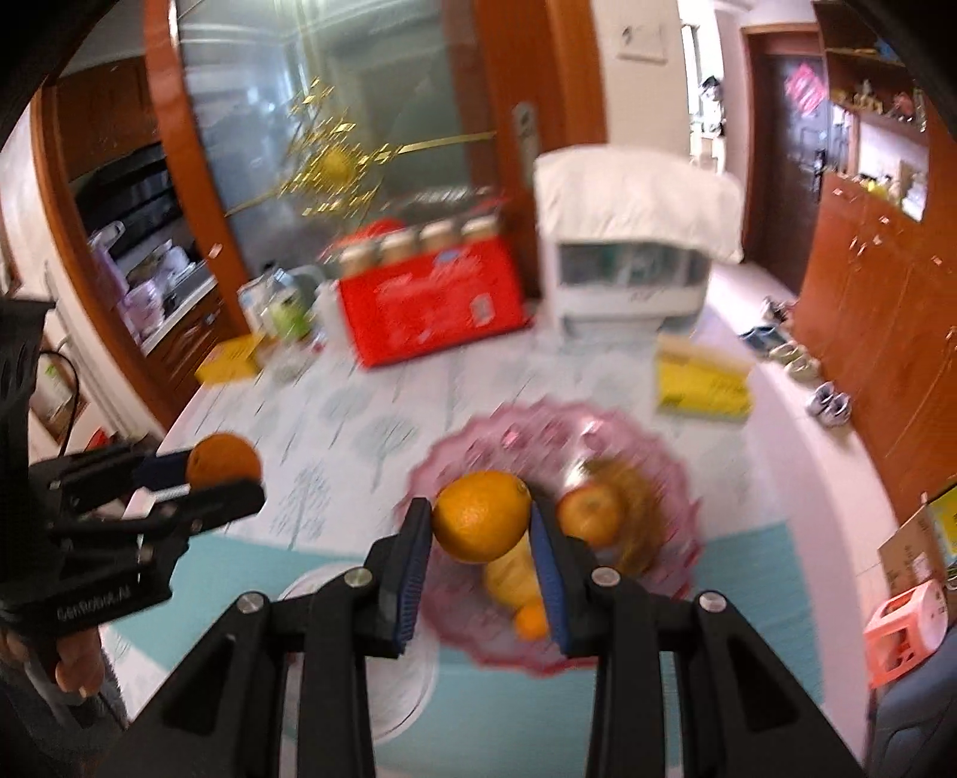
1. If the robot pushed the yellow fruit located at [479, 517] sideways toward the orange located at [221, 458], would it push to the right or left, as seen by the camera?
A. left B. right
A
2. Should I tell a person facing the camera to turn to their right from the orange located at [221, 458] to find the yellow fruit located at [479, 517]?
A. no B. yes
A
